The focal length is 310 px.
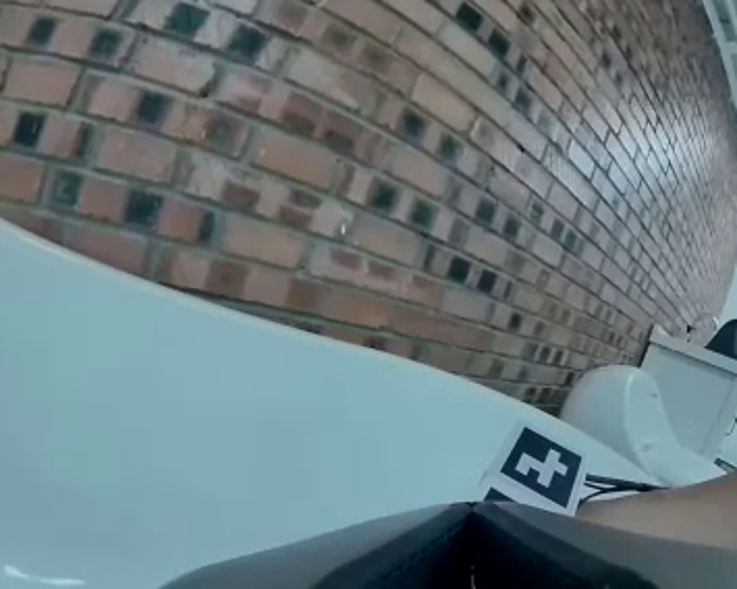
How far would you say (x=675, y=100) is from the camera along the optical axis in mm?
693

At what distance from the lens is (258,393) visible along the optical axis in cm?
40.5

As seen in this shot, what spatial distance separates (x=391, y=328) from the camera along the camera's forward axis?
0.536 metres

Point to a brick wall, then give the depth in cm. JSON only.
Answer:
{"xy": [308, 71], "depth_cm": 39.7}

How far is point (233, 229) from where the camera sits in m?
0.420

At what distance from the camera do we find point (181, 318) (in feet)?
1.223

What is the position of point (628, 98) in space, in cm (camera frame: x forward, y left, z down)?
(60.5, -65.7, -57.8)

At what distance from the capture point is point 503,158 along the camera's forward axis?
0.529m

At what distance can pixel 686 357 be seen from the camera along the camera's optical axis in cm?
81.7

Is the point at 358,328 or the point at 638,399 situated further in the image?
the point at 638,399

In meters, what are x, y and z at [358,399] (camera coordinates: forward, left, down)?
(0.454, 0.019, 0.154)

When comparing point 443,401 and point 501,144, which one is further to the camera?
point 501,144

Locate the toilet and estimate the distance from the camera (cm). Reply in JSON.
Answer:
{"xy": [613, 407], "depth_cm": 55.0}

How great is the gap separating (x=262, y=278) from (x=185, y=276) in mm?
101

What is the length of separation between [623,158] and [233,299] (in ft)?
3.191

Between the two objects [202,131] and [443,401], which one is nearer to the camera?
[202,131]

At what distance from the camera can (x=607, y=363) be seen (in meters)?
0.872

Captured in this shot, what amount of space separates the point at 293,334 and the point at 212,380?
11.9 centimetres

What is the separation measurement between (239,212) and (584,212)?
0.728 meters
